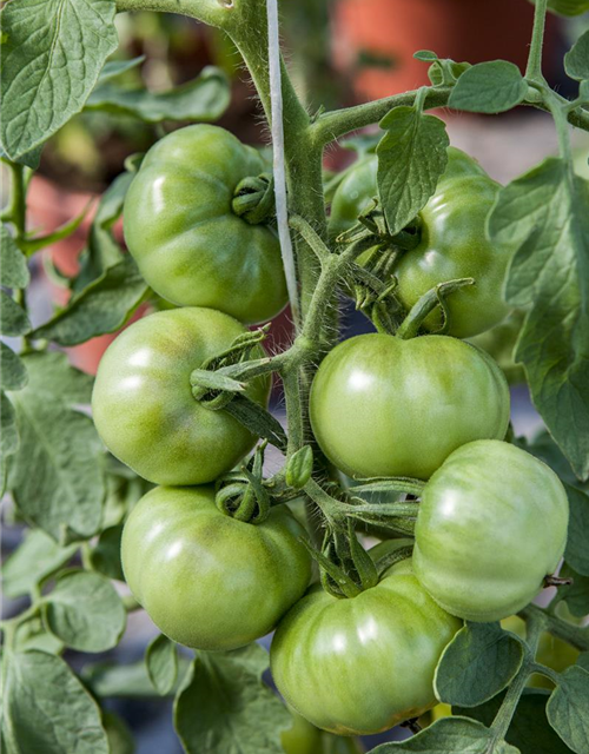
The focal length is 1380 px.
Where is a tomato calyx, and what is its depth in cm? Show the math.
Position in the image: (429, 306)
Opposite edges: (398, 337), (474, 278)
Size in the image = √((474 − 398)² + (337 − 278)²) = 96 px
True size ≈ 3.3 cm
Distance from the camera = focal length × true size ÷ size in the image = 1380 × 3.3 ÷ 96 = 47.4 cm
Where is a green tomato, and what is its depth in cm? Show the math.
Position in the image: (204, 226)
Opposite edges: (166, 137), (244, 321)
Size in the image = √((244 − 166)² + (321 − 137)²) = 200 px
True size ≈ 7.6 cm
Distance from the camera = focal length × true size ÷ size in the image = 1380 × 7.6 ÷ 200 = 52.4 cm
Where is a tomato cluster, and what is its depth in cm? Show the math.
Position in the image: (352, 432)
Opposite edges: (202, 126), (418, 715)
Size in the image = √((418 − 202)² + (715 − 126)²) = 627 px
True size ≈ 21.7 cm
Distance from the camera = focal length × true size ÷ size in the image = 1380 × 21.7 ÷ 627 = 47.8 cm
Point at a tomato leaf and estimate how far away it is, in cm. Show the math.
Position in the image: (55, 451)
Opposite edges: (46, 352), (65, 543)
Size in the image = √((65 − 46)² + (543 − 352)²) = 192 px
True size ≈ 8.4 cm
Distance from the camera = focal length × true size ÷ size in the image = 1380 × 8.4 ÷ 192 = 60.4 cm
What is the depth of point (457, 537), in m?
0.434
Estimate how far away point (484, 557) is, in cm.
43.1
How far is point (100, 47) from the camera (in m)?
0.466
